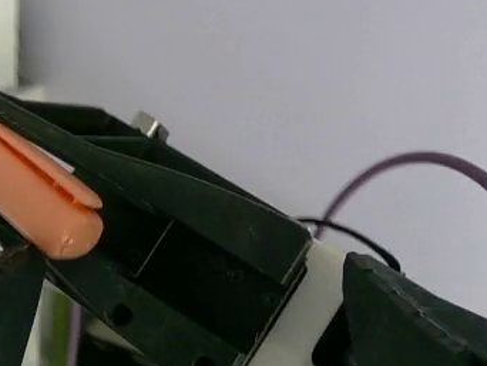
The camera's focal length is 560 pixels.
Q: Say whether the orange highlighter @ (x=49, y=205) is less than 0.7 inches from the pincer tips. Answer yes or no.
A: No.
